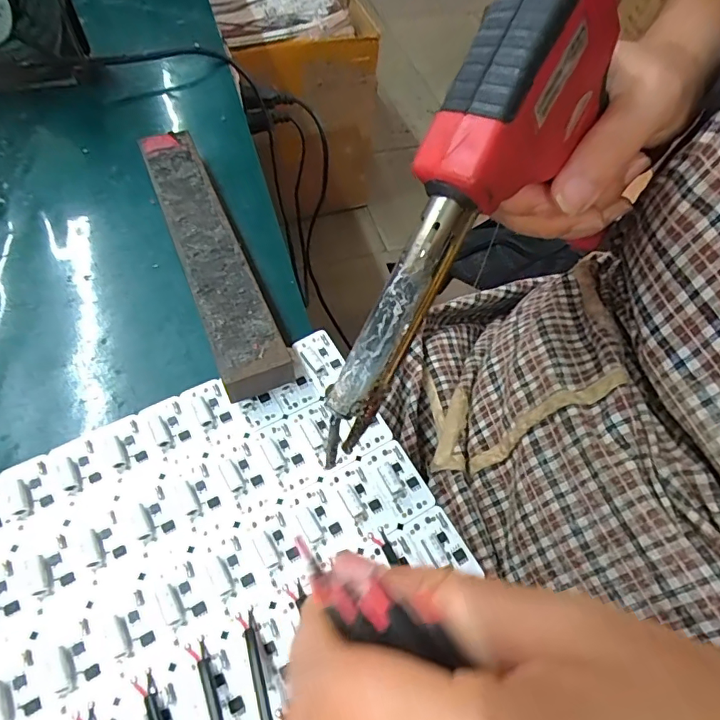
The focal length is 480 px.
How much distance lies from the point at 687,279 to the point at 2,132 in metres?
0.41

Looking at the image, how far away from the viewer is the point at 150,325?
253 millimetres

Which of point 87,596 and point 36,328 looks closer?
point 87,596

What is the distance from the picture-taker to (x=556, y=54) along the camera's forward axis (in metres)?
0.15

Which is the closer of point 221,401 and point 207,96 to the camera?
point 221,401

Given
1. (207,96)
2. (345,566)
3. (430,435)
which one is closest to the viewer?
(345,566)

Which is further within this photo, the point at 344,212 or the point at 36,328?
the point at 344,212

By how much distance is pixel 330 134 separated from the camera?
1.09m

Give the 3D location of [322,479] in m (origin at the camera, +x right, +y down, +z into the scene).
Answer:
(-0.017, 0.053, 0.215)

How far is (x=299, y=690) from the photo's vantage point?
0.318ft

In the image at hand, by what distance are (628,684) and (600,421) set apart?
0.17 meters

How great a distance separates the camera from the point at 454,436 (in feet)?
0.94

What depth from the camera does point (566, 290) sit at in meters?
0.29

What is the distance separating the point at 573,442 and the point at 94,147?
0.35m

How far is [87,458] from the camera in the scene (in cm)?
21.3

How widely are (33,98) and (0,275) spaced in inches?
6.69

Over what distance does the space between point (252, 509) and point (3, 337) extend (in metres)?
0.16

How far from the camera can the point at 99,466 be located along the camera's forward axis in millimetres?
211

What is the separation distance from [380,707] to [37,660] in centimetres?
15.4

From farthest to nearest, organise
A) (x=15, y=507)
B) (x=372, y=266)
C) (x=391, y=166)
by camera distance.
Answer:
(x=391, y=166), (x=372, y=266), (x=15, y=507)

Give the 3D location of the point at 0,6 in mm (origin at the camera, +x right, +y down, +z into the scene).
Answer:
(-228, -224, 306)

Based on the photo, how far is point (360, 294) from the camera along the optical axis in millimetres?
1269

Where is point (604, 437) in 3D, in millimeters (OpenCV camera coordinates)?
(117, 37, 230)
